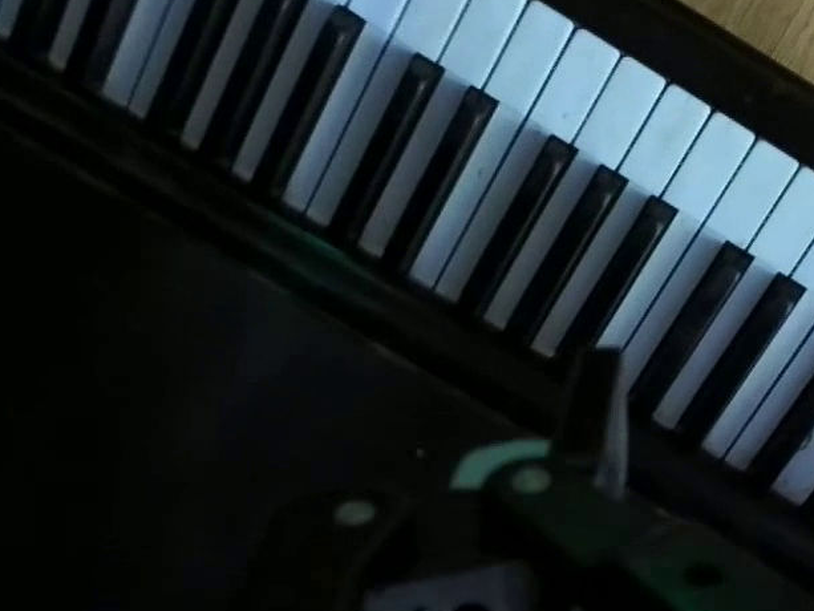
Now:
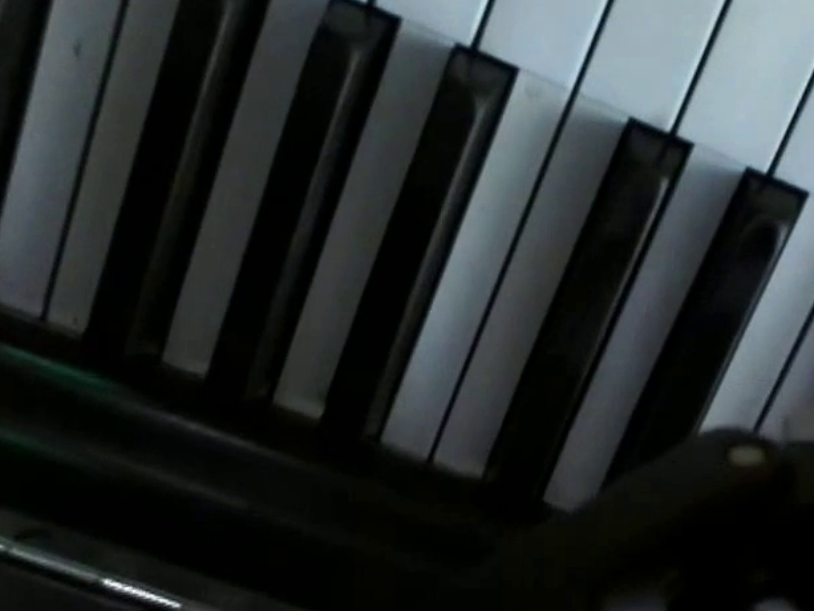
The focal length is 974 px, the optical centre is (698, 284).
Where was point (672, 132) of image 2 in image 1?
[745, 250]
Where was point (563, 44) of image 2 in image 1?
[701, 203]
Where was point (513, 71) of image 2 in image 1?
[675, 211]
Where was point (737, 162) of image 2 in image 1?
[774, 269]
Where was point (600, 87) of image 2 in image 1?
[715, 224]
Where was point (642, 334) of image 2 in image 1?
[715, 343]
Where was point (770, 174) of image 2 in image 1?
[789, 277]
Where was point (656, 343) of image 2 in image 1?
[721, 349]
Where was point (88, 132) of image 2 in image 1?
[474, 209]
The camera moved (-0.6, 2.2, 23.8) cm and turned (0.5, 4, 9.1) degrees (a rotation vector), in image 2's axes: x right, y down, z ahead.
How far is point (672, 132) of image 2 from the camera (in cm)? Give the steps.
Match in image 1: (745, 250)
Lens distortion: small
Without the rotation = (745, 250) rotated by (-0.5, -4, -9.1) degrees = (672, 257)
Disparity in y = 257 - 132 = 125 px
Pixels from centre = 257 - 284 = -27 px
Depth = (focal length * move down - pixels from centre * move ahead) / disparity = (974 * 2.2 - (-27) * 23.8) / 125 = (2142.8 - (-642.6)) / 125 = 2785.4 / 125 = 22.3 cm
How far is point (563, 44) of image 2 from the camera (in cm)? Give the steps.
Match in image 1: (701, 203)
Lens distortion: small
Without the rotation = (701, 203) rotated by (-0.5, -4, -9.1) degrees = (621, 217)
Disparity in y = 217 - 44 = 173 px
Pixels from centre = 217 - 284 = -67 px
Depth = (focal length * move down - pixels from centre * move ahead) / disparity = (974 * 2.2 - (-67) * 23.8) / 173 = (2142.8 - (-1594.6)) / 173 = 3737.4 / 173 = 21.6 cm
